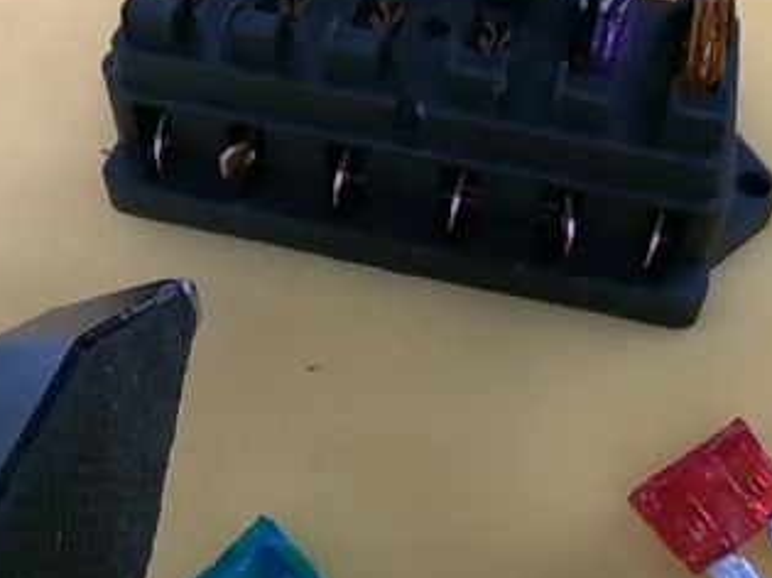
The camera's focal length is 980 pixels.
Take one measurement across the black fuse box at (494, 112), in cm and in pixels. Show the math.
Actual size ~ 10.4 cm
Edge pixels: (117, 36), (765, 168)
Apparent size = sqrt((765 - 117)**2 + (168 - 36)**2) = 661 px
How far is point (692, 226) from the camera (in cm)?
13.9
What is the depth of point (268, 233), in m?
0.16
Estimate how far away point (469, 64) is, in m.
0.14
